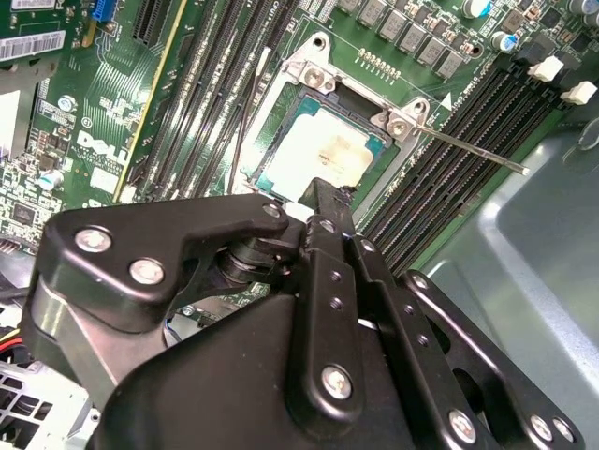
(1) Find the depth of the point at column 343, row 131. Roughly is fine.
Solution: 18cm
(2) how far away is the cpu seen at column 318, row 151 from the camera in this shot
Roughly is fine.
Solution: 18cm
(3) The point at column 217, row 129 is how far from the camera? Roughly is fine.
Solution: 18cm
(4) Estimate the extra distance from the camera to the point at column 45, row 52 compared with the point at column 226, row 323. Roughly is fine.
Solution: 6cm
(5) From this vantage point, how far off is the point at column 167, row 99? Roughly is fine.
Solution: 17cm
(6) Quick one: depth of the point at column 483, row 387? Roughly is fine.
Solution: 10cm
